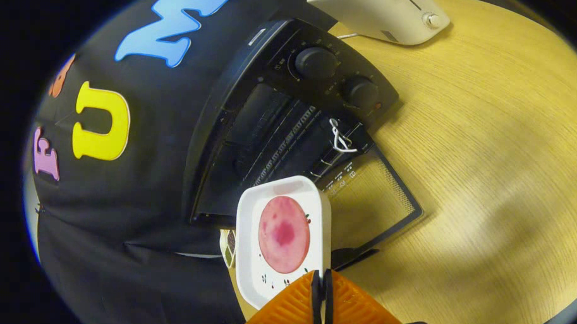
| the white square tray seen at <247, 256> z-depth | 21.7 cm. |
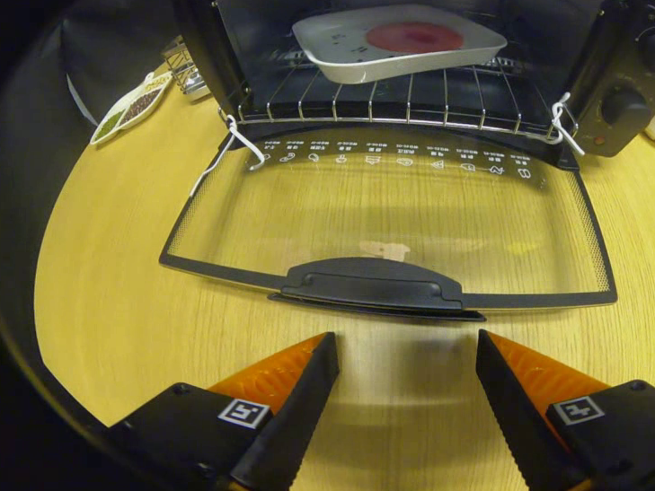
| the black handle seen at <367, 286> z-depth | 12.6 cm. |
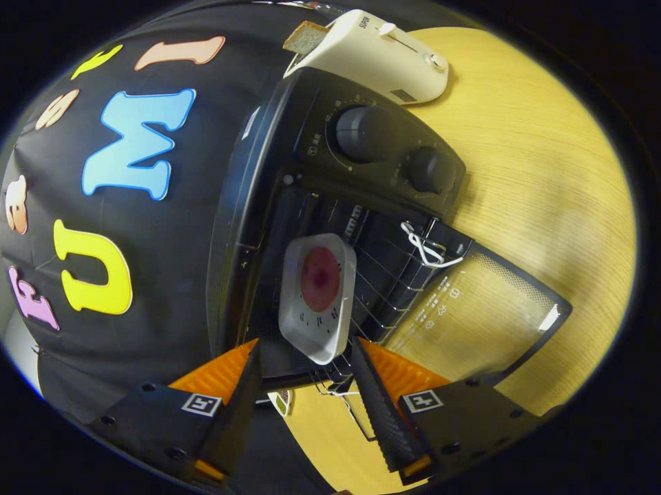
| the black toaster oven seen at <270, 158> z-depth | 9.6 cm. |
